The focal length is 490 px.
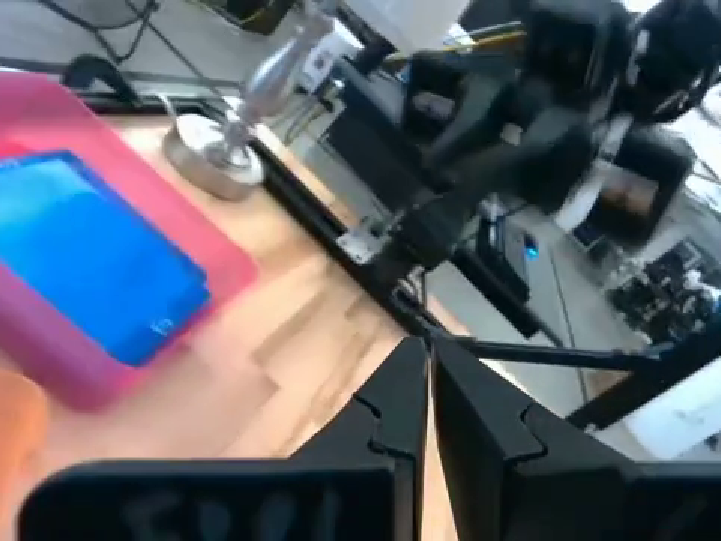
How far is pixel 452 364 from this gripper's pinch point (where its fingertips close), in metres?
0.019

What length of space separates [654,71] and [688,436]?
4.116 m

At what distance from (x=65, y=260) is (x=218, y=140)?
0.935ft

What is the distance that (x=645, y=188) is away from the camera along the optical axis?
0.255 meters

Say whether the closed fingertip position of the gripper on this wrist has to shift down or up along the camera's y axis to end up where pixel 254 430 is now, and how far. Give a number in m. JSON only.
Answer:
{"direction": "down", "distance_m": 0.118}

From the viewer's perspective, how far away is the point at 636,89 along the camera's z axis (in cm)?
29.2

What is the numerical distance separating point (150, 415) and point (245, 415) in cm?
8.4

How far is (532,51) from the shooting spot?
0.900 feet

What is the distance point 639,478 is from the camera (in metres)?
0.034

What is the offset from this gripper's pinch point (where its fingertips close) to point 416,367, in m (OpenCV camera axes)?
(-0.006, -0.003, -0.021)

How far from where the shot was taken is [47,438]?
0.312 metres

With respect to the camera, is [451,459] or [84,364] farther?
[84,364]

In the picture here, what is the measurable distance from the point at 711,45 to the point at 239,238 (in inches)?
19.44

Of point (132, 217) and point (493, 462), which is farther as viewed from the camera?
point (132, 217)

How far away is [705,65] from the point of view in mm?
270

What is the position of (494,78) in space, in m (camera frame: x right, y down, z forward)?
(0.081, -0.116, 0.289)

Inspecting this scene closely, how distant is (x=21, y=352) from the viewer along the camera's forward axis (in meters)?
0.317

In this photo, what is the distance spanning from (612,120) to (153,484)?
32.0cm

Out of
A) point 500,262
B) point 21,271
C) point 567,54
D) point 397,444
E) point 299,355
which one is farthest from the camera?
point 500,262

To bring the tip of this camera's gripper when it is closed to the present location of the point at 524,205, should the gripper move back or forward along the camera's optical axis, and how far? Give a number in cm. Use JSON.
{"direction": "forward", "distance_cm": 16.8}

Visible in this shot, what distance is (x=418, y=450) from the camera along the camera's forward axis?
0.061 m

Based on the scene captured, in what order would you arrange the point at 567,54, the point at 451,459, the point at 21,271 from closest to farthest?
1. the point at 451,459
2. the point at 567,54
3. the point at 21,271

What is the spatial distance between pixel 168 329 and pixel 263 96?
311mm

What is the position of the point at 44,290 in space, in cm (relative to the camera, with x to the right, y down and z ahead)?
(-22.3, 1.4, 35.4)

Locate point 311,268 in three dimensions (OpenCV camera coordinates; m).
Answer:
(-0.066, -0.003, 0.677)

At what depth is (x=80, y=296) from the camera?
1.215ft

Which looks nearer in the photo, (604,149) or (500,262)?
(604,149)
